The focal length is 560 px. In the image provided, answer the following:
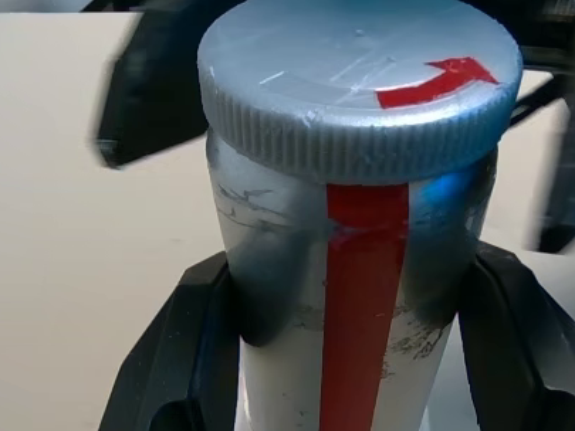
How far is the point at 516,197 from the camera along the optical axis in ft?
1.182

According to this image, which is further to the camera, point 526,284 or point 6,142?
point 6,142

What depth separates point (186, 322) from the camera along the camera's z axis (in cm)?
9.6

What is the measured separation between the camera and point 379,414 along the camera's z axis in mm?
120

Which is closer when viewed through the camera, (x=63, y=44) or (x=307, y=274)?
(x=307, y=274)

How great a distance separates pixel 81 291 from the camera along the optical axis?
30.9cm

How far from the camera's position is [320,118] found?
0.078 metres

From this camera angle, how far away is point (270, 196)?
0.089 m

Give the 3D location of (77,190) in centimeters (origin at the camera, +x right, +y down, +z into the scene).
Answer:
(-14.1, -1.6, 38.3)

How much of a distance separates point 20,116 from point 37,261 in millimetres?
186

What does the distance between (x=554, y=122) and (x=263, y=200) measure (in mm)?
410

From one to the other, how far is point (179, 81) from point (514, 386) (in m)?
0.096

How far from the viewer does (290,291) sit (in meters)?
0.100

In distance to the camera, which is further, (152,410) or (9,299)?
(9,299)

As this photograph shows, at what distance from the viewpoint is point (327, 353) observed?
108mm

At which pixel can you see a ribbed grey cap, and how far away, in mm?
(359, 73), 85 mm

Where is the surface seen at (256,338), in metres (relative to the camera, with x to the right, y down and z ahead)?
(-0.006, 0.026, 0.116)

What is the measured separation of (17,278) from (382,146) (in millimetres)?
293
